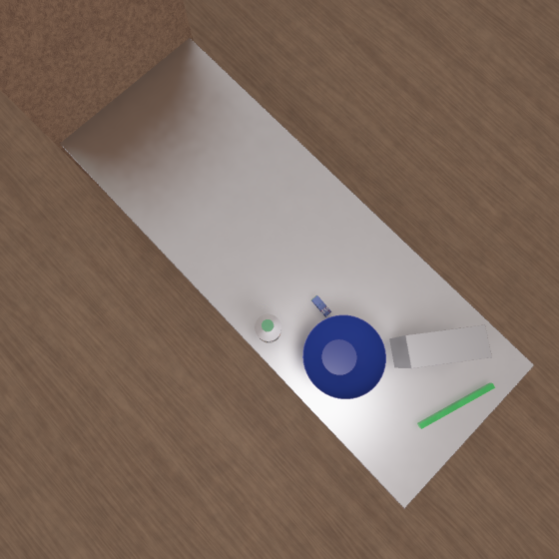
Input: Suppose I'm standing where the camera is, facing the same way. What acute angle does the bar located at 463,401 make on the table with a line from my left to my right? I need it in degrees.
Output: 27
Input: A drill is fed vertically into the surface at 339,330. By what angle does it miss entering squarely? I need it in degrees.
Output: 47
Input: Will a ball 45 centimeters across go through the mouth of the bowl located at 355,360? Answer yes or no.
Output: no
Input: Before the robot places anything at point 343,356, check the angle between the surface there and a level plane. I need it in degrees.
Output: 0
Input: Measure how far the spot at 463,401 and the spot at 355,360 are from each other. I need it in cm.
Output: 31
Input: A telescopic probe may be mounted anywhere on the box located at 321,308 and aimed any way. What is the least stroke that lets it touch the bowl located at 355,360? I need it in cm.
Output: 4
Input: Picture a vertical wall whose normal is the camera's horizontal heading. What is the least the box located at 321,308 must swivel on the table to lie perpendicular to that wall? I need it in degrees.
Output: 42
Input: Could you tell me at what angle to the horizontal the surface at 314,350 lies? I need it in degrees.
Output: 48
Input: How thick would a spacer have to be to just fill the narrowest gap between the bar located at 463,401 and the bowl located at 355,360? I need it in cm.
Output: 18
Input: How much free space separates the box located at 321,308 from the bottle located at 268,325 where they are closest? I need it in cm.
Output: 11
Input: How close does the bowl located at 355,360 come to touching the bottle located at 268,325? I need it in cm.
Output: 7
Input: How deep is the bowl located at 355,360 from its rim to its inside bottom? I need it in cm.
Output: 10
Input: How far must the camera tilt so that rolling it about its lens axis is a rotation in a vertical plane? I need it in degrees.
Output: 79
